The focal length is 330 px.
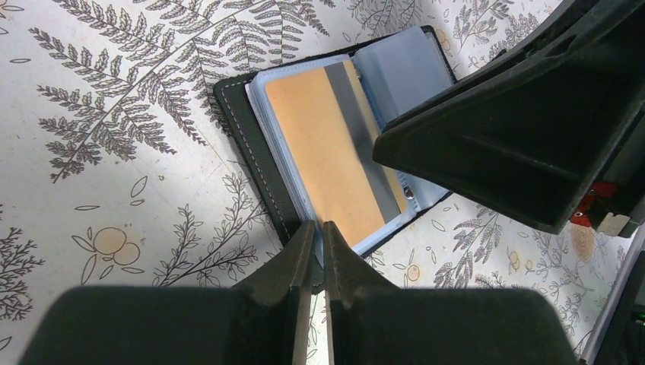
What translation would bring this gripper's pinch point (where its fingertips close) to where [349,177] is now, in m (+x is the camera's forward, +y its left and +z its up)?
(0.010, -0.015, 0.023)

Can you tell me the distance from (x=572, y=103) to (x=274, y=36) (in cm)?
12.9

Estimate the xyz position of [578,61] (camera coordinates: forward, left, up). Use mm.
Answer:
(101, -80, 39)

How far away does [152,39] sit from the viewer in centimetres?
13.3

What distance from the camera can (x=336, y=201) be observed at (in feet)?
0.507

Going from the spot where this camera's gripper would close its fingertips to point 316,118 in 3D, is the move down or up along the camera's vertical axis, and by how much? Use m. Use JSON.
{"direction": "up", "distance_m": 0.050}

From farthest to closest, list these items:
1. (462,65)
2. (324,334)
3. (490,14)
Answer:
(490,14), (462,65), (324,334)

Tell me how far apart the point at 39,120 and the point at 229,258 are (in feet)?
0.273

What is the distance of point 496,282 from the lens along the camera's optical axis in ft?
0.729

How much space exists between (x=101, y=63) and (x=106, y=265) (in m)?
0.075

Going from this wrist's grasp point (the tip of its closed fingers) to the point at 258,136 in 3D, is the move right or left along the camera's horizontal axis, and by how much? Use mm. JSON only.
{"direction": "left", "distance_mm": 27}

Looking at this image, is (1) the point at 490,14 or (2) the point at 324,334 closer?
(2) the point at 324,334

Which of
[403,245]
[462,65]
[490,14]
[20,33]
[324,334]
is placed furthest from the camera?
[490,14]

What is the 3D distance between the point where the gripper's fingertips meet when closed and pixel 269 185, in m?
0.029

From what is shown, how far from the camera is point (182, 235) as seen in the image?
0.425ft

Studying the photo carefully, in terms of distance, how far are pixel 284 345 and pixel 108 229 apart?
8.8 cm

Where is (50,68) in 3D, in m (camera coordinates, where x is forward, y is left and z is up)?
(0.115, 0.097, 0.042)

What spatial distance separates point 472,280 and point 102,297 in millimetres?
219

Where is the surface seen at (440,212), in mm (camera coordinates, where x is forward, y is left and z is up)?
(203, -73, -16)

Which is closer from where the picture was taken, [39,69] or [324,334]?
[39,69]

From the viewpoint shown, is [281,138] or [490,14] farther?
[490,14]

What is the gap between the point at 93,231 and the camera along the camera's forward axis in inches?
4.54

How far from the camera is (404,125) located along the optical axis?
0.142 meters

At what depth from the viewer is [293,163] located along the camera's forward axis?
0.146m

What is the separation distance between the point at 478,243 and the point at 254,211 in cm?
15.4

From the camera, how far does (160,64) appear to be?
0.436ft

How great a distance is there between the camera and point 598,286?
0.958 feet
